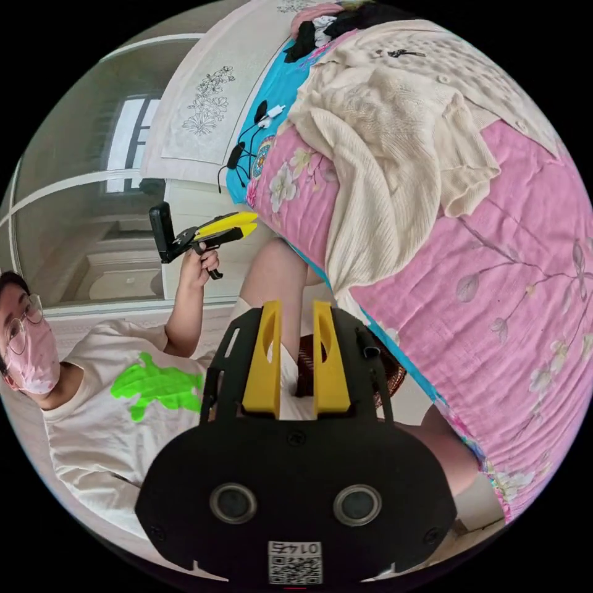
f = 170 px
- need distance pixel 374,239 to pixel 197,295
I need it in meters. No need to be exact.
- 0.37 meters
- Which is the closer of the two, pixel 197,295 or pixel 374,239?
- pixel 374,239
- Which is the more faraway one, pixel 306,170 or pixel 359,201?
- pixel 306,170
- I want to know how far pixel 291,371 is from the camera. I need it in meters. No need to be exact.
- 0.39 meters
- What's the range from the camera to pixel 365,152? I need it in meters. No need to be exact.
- 0.15 meters
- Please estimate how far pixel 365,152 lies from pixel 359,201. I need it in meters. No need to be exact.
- 0.07 meters
